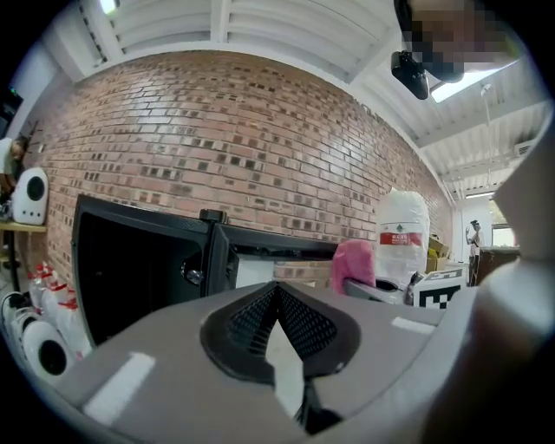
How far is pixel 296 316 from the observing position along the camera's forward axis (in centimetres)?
7.6

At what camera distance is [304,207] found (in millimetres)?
646

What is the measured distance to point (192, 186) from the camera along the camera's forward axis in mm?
507

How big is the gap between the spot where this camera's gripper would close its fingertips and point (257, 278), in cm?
9.7

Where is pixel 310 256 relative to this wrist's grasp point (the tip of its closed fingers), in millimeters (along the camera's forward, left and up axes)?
(110, -52, -12)

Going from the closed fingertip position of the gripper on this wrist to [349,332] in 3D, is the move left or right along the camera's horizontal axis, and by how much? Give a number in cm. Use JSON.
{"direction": "right", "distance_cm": 2.2}

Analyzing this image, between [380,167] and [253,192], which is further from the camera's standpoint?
[380,167]

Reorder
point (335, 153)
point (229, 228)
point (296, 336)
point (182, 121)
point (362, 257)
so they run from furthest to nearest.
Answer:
point (335, 153) → point (182, 121) → point (362, 257) → point (229, 228) → point (296, 336)

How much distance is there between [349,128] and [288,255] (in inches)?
43.68

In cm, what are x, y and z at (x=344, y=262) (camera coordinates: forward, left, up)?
(20.7, -11.9, -7.6)

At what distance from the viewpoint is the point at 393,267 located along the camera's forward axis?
1.437 ft

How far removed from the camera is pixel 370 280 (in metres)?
0.177

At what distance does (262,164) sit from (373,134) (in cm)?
111.1

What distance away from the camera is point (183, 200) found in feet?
1.616

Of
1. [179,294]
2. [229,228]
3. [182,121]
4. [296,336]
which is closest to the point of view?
[296,336]

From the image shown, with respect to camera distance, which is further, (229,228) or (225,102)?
(225,102)

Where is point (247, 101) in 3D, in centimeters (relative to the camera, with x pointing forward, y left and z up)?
(60.0, 16.5, 67.8)

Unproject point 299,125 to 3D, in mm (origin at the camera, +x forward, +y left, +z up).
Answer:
(679, -140, 560)

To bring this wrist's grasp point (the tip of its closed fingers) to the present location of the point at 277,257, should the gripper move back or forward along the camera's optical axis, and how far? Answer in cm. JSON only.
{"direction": "forward", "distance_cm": 7.9}

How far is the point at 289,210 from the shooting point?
0.622 m

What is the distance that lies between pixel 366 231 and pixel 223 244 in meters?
0.911

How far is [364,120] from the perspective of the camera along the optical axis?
88.9 cm

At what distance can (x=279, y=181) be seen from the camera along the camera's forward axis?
61.8 centimetres

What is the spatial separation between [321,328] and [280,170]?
64.2 cm

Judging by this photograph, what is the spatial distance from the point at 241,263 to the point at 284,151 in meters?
0.629

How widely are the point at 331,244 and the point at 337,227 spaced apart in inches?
20.34

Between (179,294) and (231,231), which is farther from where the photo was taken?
(179,294)
